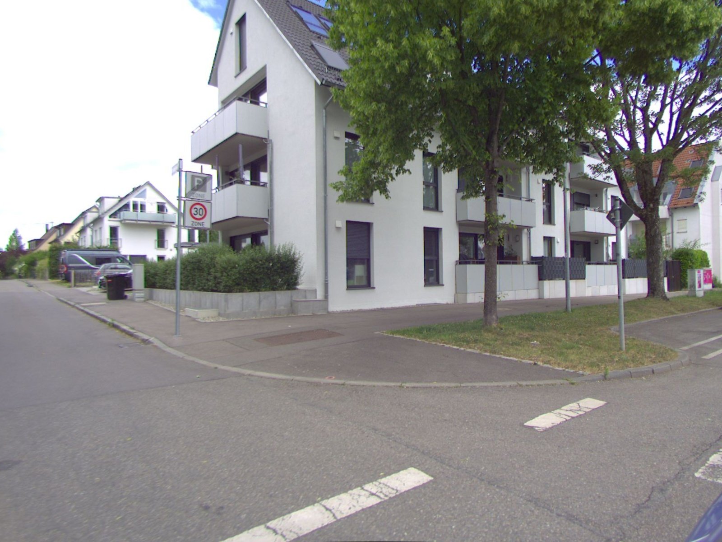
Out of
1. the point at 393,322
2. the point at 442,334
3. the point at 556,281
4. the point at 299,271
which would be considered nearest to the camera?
the point at 442,334

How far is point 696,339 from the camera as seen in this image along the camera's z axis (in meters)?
9.19

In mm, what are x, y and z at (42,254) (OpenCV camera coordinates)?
(-31870, -1576, 46350)

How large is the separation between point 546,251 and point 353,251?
12301 millimetres

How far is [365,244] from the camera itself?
15317mm

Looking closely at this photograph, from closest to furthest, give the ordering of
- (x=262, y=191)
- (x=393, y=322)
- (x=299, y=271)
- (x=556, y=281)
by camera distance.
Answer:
1. (x=393, y=322)
2. (x=299, y=271)
3. (x=262, y=191)
4. (x=556, y=281)

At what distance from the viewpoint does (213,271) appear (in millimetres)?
12921

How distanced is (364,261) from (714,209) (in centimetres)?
3574

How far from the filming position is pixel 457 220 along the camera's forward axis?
17960 mm

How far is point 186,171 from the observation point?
9.95 meters

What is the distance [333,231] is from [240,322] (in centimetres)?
442

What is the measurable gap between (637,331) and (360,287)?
8.03 m

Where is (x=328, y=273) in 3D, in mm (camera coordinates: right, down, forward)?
(-1008, 86, 14054)

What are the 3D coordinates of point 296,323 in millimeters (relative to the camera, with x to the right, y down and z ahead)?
(-1588, 1227, 11101)

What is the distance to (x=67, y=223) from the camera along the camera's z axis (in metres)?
74.6

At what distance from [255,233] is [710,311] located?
17.3m

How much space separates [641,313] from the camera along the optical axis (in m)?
13.2

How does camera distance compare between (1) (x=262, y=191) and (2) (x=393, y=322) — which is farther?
(1) (x=262, y=191)

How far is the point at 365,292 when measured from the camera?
594 inches

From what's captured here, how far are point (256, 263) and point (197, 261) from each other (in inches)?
96.4

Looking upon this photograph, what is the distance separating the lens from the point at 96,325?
12119mm

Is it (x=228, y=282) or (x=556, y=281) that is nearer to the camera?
(x=228, y=282)

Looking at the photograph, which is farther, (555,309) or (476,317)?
(555,309)
